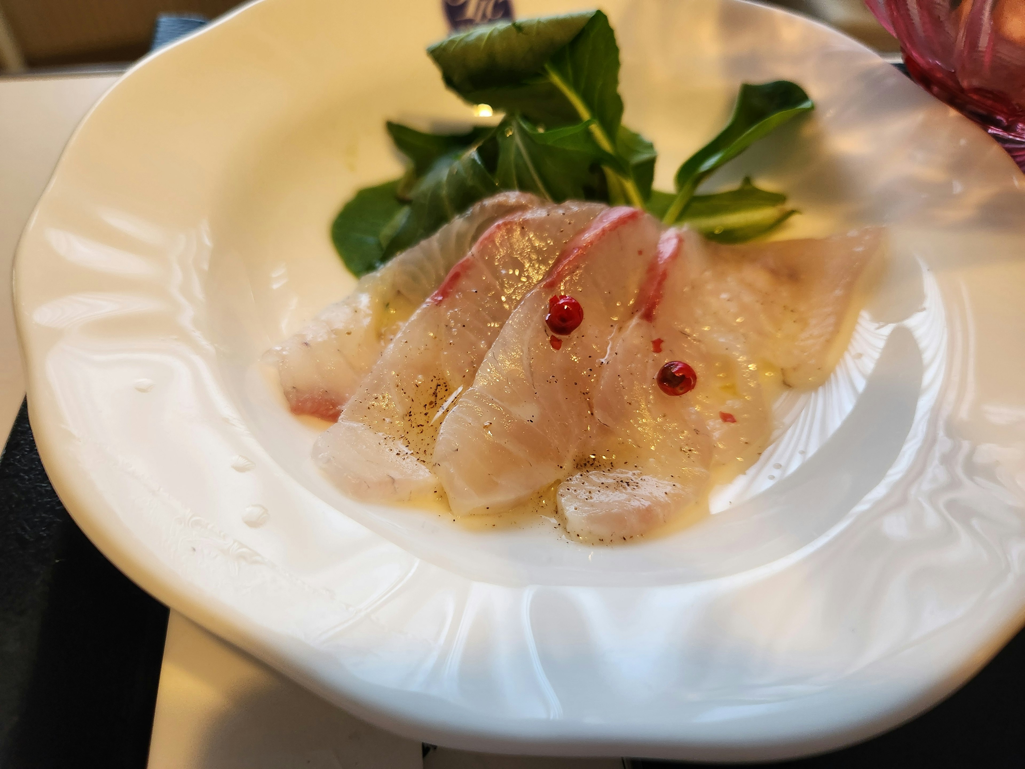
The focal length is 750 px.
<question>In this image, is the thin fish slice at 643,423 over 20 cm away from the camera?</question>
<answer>No.</answer>
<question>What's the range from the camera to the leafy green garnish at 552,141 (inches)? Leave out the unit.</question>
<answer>5.9</answer>
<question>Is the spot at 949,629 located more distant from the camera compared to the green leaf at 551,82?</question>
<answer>No.</answer>
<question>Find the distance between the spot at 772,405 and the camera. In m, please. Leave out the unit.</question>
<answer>0.136</answer>
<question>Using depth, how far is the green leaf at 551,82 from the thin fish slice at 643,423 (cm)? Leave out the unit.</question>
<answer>7.6</answer>
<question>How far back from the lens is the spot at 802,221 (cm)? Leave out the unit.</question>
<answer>15.9</answer>
